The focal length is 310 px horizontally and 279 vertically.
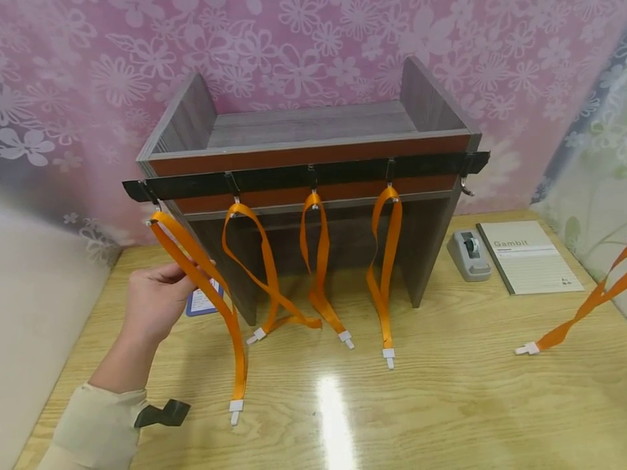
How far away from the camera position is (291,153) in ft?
0.96

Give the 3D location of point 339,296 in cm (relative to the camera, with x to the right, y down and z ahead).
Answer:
(5.2, 13.7, 62.3)

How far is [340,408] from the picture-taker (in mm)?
479

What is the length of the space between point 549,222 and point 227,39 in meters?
0.76

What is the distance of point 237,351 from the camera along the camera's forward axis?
525 millimetres

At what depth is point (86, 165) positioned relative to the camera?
581 mm

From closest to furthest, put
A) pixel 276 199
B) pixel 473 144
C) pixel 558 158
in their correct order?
pixel 473 144 → pixel 276 199 → pixel 558 158

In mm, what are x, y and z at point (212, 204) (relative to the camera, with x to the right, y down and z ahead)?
(-105, -35, 340)

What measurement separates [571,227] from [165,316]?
77.7 centimetres

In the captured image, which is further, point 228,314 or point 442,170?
point 228,314

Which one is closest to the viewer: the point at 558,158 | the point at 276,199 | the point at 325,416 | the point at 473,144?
the point at 473,144

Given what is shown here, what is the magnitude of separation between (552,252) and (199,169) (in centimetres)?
71.3

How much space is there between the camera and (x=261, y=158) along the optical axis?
29.7 centimetres

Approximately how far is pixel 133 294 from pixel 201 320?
0.26m

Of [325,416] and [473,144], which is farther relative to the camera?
[325,416]

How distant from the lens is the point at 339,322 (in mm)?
575

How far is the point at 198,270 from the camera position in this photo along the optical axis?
0.41 metres

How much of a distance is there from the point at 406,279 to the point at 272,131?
0.39 m

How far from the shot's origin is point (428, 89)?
1.223 feet

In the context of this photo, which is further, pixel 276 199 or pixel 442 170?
pixel 276 199

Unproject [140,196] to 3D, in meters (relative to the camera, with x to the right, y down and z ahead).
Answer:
(-0.168, -0.042, 0.325)

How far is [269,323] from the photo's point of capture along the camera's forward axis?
56.5 cm

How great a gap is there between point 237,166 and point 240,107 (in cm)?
27.0
